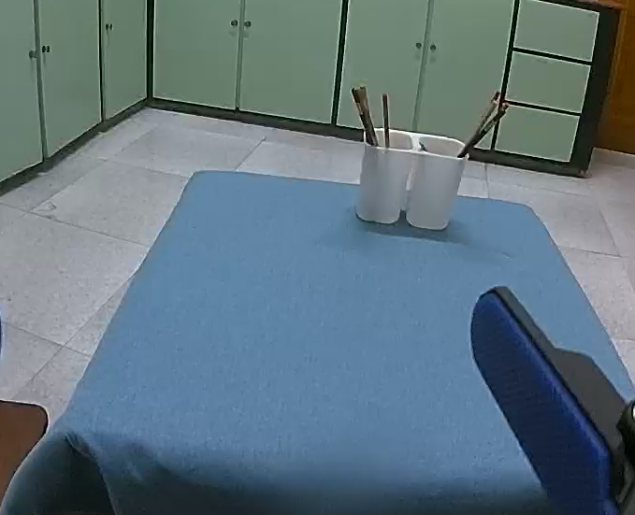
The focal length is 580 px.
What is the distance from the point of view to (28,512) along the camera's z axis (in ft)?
1.491

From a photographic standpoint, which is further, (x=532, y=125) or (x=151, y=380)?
(x=532, y=125)

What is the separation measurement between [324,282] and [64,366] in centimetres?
76.9

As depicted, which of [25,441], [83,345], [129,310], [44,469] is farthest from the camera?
[83,345]

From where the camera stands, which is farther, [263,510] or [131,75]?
[131,75]

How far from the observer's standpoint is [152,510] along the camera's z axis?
479 mm

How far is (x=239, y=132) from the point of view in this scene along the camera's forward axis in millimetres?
2557

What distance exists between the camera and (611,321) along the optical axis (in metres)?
1.547

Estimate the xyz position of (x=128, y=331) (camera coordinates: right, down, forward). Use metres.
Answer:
(-0.198, 0.084, 0.592)

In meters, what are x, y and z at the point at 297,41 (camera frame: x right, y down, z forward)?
(-0.076, -0.951, 2.418)

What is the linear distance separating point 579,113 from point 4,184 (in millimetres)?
2375

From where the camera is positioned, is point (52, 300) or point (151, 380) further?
point (52, 300)

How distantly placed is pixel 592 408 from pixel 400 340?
554mm

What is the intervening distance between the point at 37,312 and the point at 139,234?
0.471 meters

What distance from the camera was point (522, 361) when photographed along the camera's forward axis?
0.104 metres

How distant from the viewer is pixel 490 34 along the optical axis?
2218mm

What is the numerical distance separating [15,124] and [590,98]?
2329 mm

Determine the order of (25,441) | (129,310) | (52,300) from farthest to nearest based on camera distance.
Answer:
(52,300) → (25,441) → (129,310)

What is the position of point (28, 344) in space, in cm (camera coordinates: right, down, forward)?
(-66.4, 23.1, 122.6)

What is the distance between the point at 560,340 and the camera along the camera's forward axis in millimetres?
653

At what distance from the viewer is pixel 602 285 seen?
1710mm

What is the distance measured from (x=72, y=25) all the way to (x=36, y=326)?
126.3cm

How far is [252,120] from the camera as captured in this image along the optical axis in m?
2.667
